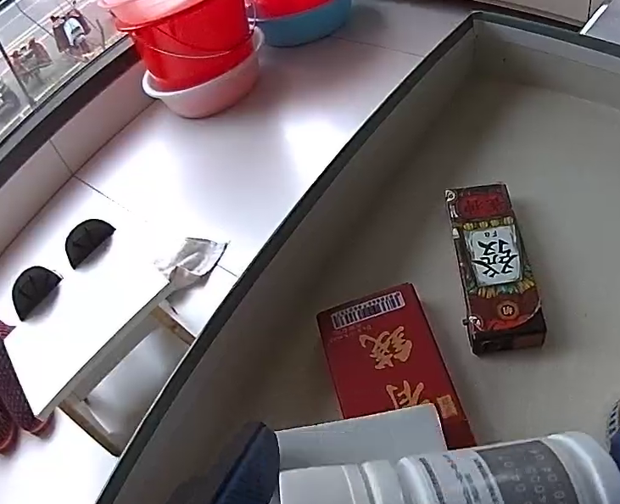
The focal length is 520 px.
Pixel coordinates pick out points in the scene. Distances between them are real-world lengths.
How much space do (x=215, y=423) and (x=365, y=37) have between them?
1363 mm

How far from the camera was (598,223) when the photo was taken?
17.6 centimetres

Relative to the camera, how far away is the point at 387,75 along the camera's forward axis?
1213 millimetres

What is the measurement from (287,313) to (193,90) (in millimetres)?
1143

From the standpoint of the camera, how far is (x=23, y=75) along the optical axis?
3.905 ft

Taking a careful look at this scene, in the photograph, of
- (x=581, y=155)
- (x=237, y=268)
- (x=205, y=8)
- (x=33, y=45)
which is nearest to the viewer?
(x=581, y=155)

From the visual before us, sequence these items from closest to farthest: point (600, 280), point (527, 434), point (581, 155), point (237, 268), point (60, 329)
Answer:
point (527, 434) → point (600, 280) → point (581, 155) → point (60, 329) → point (237, 268)

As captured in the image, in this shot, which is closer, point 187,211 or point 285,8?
point 187,211

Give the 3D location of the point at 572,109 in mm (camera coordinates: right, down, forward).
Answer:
(121, -71, 219)

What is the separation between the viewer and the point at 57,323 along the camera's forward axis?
72.0 cm

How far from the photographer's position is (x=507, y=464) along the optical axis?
7.9 centimetres

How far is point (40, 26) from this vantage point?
1168 mm

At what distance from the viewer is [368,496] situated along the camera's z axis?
7.8 cm

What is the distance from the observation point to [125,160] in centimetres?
126.8

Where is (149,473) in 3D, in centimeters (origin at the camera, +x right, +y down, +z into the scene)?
(-4.9, 6.1, 13.6)

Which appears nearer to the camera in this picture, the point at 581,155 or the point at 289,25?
the point at 581,155

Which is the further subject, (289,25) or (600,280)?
(289,25)

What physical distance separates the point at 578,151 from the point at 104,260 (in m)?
0.716

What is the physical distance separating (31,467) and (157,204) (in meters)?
0.600

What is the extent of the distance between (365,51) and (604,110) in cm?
118.1

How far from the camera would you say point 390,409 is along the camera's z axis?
0.142 m

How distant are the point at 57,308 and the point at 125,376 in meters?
0.194

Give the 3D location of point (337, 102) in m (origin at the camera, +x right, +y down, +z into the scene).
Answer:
(0.052, -0.349, 1.188)
